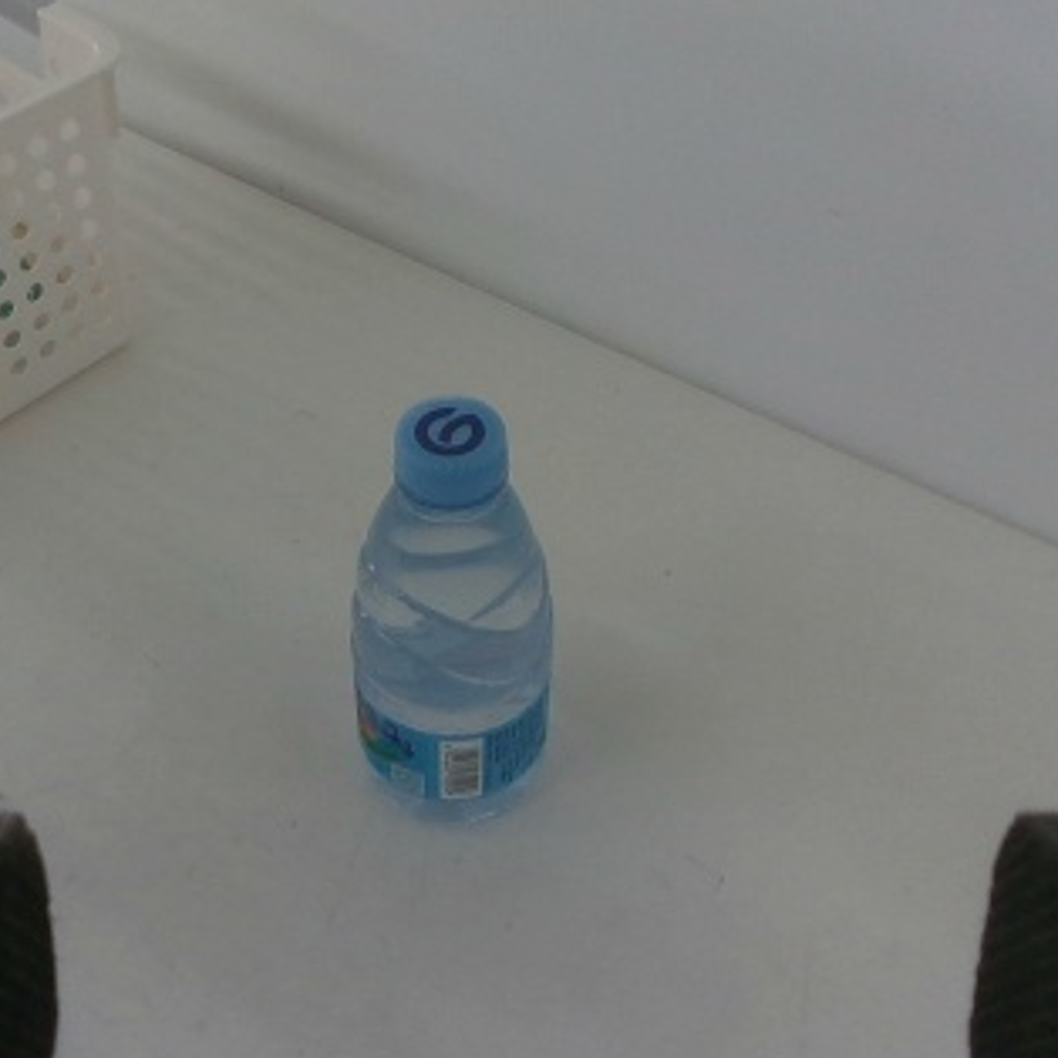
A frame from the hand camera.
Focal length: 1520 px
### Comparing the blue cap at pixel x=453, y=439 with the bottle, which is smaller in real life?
blue cap

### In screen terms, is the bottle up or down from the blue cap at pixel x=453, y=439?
down

